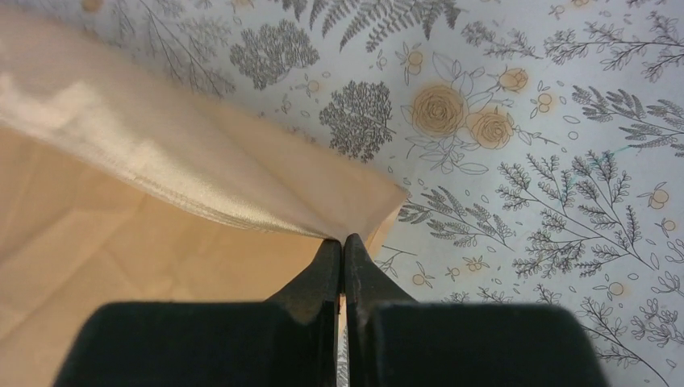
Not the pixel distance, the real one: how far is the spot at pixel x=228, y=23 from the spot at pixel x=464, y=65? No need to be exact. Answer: roughly 8 in
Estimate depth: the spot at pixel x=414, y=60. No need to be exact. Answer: roughly 10 in
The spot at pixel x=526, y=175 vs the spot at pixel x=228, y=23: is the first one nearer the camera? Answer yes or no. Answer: yes
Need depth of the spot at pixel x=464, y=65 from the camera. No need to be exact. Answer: roughly 10 in
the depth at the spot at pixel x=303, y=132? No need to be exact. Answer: roughly 11 in
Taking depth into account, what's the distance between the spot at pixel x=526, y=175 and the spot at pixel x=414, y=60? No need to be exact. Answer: roughly 5 in
